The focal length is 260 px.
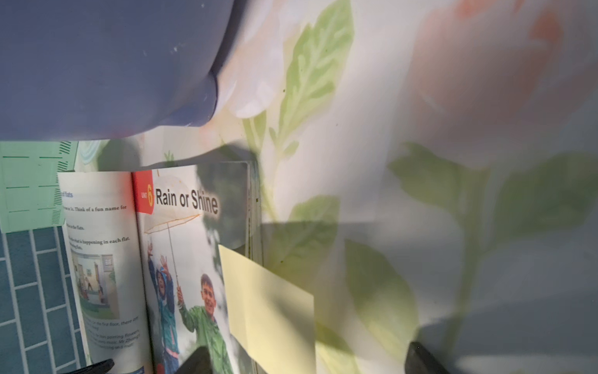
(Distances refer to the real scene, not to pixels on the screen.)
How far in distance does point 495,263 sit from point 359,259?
0.04m

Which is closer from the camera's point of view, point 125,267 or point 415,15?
point 415,15

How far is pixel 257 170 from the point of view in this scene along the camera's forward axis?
0.14m

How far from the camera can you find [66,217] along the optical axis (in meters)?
0.22

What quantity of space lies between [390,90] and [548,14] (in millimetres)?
41

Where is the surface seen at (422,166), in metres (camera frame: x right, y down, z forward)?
(0.042, -0.006, 0.089)

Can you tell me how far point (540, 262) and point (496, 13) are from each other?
0.06 m

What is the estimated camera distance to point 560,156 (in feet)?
0.22

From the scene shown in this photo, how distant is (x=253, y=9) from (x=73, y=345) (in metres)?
0.83

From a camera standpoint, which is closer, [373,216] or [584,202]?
[584,202]

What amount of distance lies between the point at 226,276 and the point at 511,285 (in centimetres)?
12.8

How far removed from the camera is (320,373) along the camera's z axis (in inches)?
4.80

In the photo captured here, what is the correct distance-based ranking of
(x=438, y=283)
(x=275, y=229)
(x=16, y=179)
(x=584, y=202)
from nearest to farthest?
(x=584, y=202), (x=438, y=283), (x=275, y=229), (x=16, y=179)

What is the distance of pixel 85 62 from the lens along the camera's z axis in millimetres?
94

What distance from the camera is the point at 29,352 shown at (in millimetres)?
557

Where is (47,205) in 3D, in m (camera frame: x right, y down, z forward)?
(-0.473, 0.034, 0.490)

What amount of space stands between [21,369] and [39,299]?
135 mm

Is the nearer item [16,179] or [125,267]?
[125,267]

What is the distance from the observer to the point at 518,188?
2.87 inches

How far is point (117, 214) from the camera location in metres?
0.22

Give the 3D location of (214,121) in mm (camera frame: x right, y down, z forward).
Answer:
(-51, -37, 163)

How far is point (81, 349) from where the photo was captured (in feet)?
2.03

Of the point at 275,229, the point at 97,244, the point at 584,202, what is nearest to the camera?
the point at 584,202
